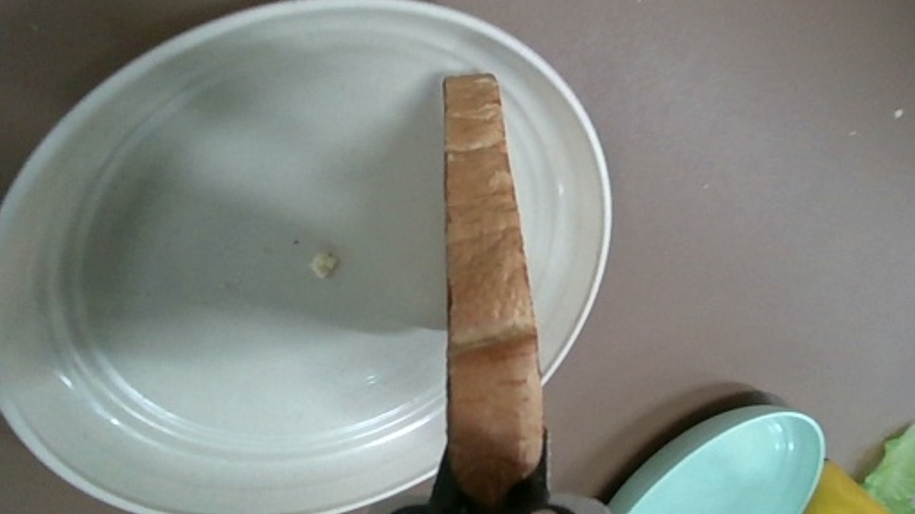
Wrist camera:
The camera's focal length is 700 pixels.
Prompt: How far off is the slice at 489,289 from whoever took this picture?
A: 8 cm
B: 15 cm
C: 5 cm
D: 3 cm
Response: B

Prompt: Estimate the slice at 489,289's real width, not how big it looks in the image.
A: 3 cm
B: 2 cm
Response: B

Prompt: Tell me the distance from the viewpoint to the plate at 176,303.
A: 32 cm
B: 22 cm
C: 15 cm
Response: B

